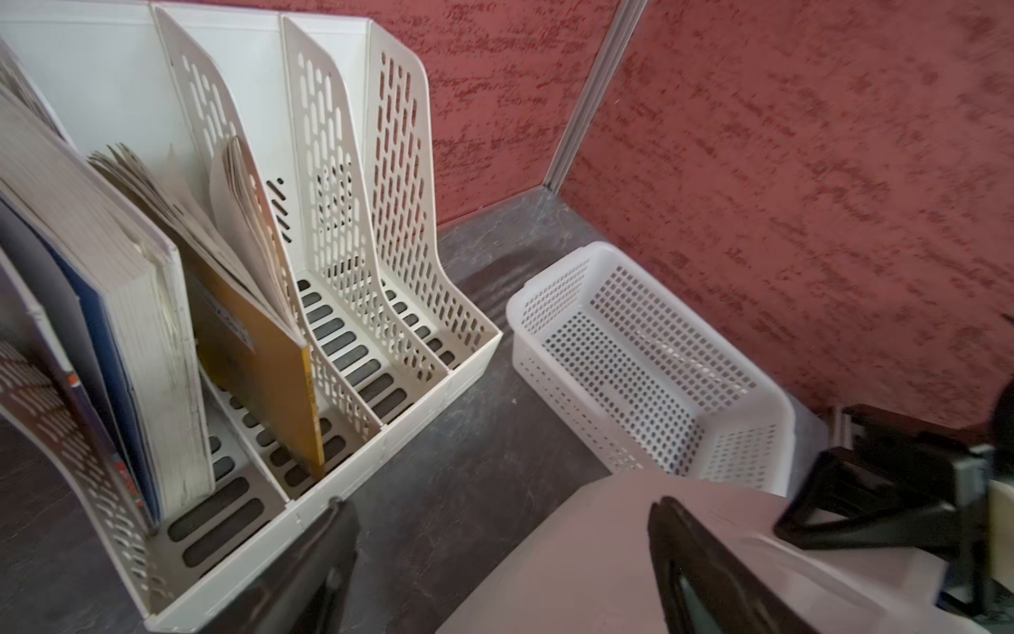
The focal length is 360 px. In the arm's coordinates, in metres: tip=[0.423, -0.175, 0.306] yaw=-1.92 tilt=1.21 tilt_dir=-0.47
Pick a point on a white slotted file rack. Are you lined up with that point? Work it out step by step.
White slotted file rack: pixel (384, 164)
Where the gripper would land if it went straight down: (398, 606)
Offset right in the picture ≈ -0.101 m
Offset up in the picture ≈ 0.368 m
Picture right, in the arm's axes = (cos(yaw), sin(yaw)) = (cos(-1.92), sin(-1.92)) = (-0.342, -0.940)
Picture up, in the arm's axes = (-sin(yaw), cos(yaw)) = (0.940, -0.342)
Move = offset right × picture right + offset up × picture up = -0.101 × (-0.342, -0.940) + 0.368 × (0.940, -0.342) = (0.380, -0.031) m
Goal = tip + move = (0.423, -0.175) + (0.380, -0.031) = (0.803, -0.206) m
Distance to move = √(0.380² + (-0.031)²) = 0.381 m
Lined up (within 0.02 m)? 0.381 ≥ 0.02, so no
